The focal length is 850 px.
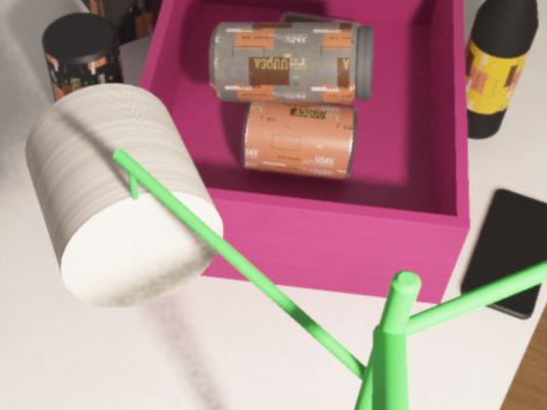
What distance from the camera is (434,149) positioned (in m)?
0.882

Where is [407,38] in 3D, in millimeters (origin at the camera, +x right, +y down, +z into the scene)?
(157, -196, 1019)

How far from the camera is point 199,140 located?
2.968 feet

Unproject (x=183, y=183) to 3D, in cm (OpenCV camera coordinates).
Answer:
(-4.4, -1.1, 41.2)

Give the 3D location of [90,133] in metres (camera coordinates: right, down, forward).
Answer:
(-0.091, -0.035, 0.423)

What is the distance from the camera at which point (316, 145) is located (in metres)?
0.827

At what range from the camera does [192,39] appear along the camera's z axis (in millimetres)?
1001

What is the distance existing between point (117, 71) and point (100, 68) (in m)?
0.028

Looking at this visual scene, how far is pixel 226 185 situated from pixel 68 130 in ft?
1.456

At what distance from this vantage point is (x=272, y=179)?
876 millimetres

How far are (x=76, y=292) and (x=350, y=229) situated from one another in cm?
33.8

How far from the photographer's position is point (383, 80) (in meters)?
0.973

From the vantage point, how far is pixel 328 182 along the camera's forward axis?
2.881ft

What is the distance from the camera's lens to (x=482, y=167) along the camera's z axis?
90.4 cm

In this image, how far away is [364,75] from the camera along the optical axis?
0.784 metres

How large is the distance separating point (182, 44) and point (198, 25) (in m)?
0.082
